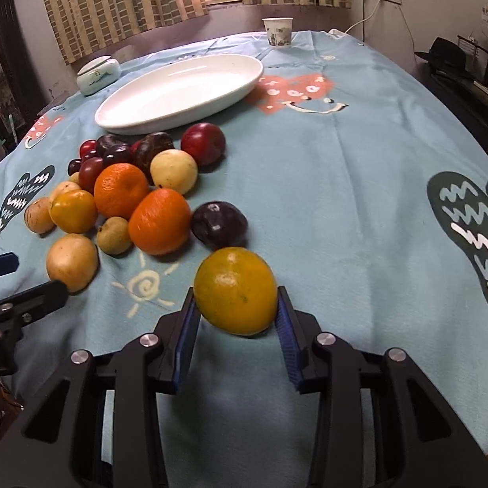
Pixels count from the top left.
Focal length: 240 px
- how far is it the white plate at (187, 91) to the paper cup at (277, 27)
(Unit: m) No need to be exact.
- 0.31 m
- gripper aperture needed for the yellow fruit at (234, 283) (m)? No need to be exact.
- 0.04 m
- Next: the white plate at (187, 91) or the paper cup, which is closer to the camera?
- the white plate
